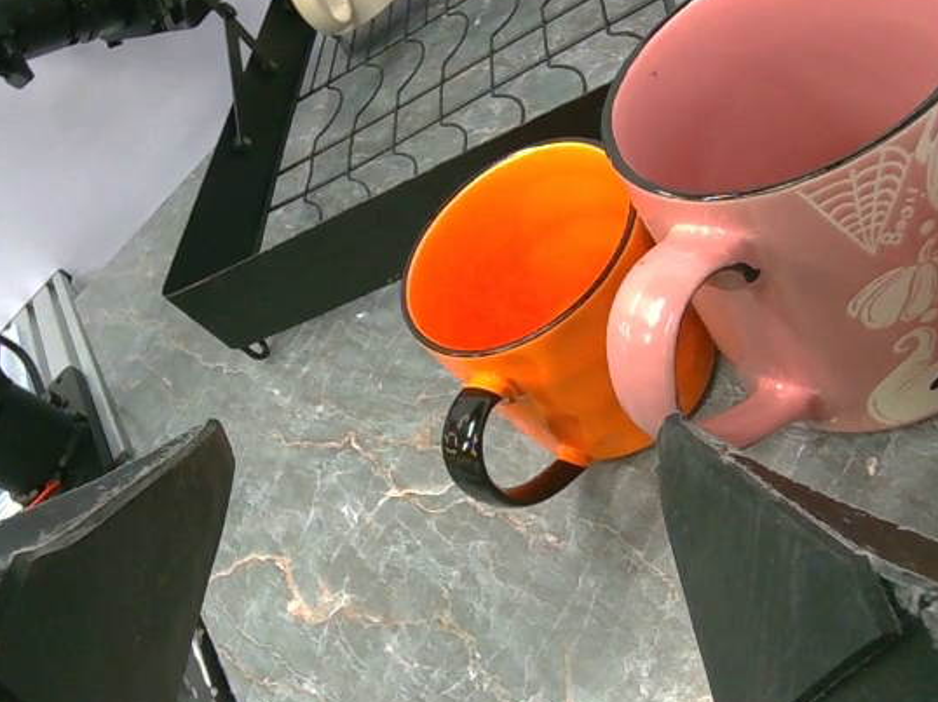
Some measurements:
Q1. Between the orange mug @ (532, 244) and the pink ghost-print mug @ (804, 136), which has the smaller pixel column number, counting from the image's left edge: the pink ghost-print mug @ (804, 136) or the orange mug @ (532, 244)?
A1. The orange mug.

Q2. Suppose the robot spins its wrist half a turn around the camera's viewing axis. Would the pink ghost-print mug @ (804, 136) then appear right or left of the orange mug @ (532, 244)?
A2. Left.

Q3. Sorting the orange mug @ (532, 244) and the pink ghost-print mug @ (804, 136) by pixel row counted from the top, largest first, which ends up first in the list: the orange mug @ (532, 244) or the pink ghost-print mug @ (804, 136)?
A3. The orange mug.

